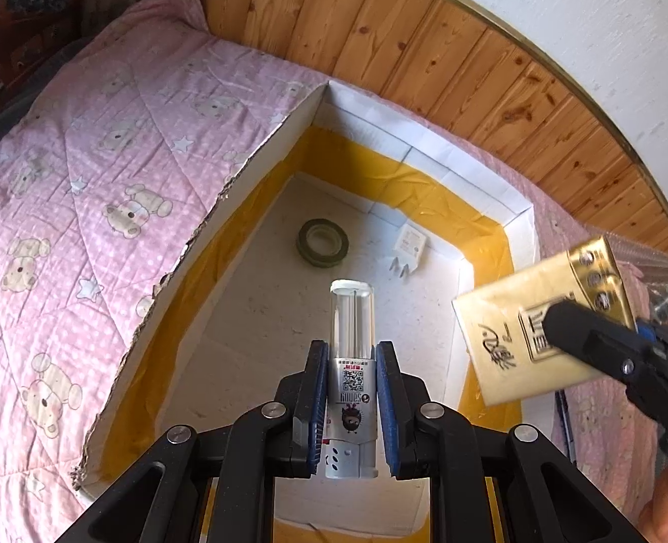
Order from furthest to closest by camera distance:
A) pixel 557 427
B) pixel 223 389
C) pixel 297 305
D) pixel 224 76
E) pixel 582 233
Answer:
pixel 582 233, pixel 224 76, pixel 557 427, pixel 297 305, pixel 223 389

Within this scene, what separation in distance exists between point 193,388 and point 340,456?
0.15 meters

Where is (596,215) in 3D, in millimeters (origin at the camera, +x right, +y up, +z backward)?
(607, 130, -524)

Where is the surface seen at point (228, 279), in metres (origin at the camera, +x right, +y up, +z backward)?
(-0.086, -0.006, -0.245)

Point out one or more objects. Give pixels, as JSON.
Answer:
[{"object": "slim clear tube", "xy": [352, 339]}]

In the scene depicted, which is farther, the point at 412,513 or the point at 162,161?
the point at 162,161

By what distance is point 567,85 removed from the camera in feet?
1.11

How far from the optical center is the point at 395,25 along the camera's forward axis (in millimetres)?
363

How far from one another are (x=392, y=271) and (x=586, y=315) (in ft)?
0.75

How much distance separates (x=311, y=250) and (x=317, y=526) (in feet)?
0.76

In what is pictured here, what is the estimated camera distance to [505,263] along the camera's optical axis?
0.26 metres

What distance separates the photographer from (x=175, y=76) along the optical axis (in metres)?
0.34

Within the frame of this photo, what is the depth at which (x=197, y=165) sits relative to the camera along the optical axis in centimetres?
28.8

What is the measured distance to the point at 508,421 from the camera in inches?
6.96

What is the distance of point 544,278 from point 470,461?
0.08 m

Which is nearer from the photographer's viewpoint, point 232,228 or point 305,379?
point 305,379

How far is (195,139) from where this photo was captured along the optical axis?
303 millimetres

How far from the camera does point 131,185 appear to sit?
0.25 metres
